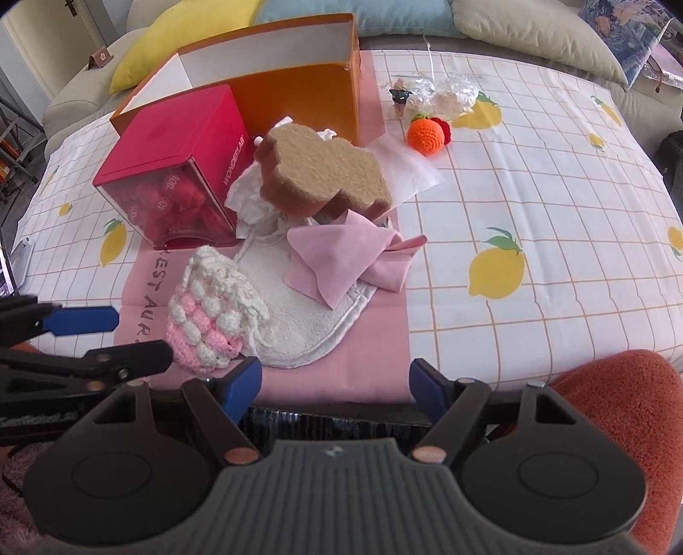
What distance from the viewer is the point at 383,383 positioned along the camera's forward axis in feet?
0.75

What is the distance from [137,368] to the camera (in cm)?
12.9

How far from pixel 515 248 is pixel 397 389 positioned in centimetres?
17.0

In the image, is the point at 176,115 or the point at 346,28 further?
the point at 346,28

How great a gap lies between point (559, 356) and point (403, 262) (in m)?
0.16

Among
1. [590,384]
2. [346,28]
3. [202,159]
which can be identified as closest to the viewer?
[590,384]

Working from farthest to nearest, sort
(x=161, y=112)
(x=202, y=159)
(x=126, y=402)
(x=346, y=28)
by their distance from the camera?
(x=346, y=28), (x=161, y=112), (x=202, y=159), (x=126, y=402)

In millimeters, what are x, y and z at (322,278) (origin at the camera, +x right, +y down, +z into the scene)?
(-11, -7, 247)

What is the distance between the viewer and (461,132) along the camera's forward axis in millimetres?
339

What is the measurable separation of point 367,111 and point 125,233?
1.140 ft

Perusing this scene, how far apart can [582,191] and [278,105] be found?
35.6 centimetres

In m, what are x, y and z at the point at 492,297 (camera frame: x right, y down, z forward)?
(0.131, 0.008, 0.247)

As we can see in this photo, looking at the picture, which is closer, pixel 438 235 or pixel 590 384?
pixel 590 384

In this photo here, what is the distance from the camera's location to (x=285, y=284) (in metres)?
0.27

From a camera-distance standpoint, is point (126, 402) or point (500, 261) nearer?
point (126, 402)

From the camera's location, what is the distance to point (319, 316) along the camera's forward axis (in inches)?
9.86

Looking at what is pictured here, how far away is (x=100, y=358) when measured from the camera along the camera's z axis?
0.11 metres

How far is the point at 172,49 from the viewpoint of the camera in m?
0.48

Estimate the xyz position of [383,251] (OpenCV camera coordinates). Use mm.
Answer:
(35, -27, 238)

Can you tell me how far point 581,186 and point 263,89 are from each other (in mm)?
372

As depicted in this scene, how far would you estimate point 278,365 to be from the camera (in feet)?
0.78

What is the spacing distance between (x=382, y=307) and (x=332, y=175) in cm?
11.1

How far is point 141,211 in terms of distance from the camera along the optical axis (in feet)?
0.85
